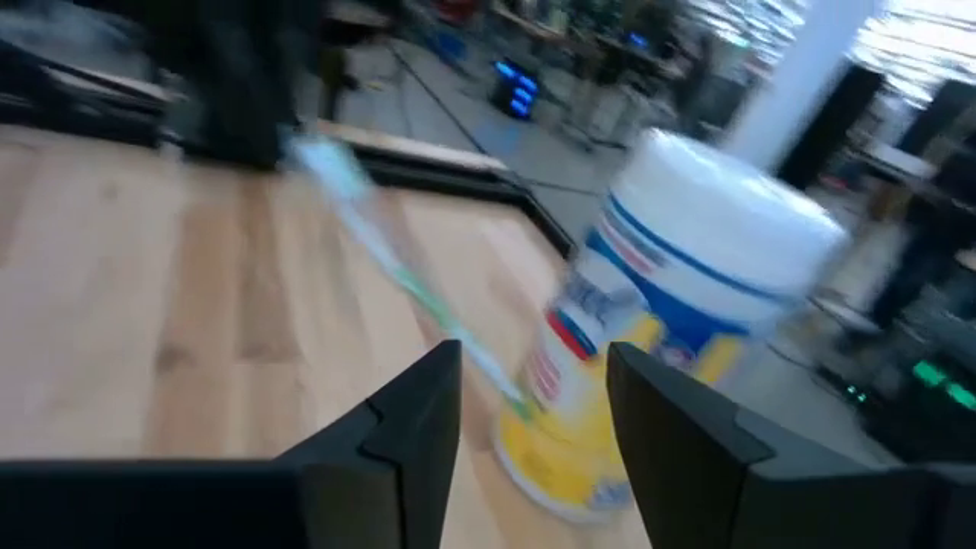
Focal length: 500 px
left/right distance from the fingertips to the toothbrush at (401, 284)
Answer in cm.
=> Left: 8.8 cm
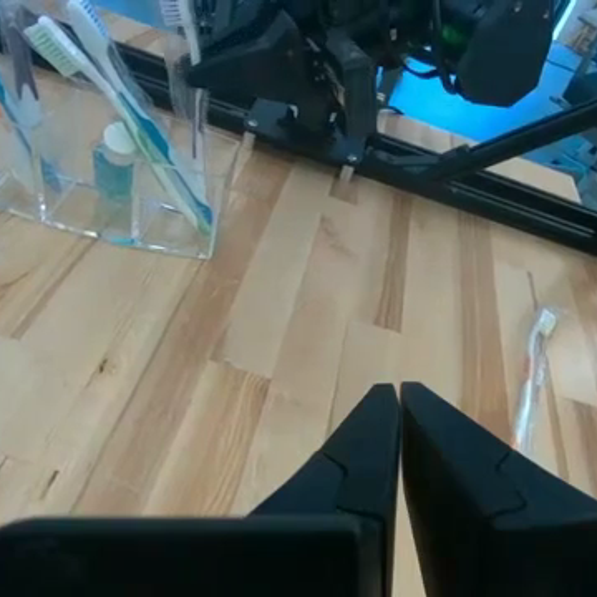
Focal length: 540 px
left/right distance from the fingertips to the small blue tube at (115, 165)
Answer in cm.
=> Left: 17.5 cm
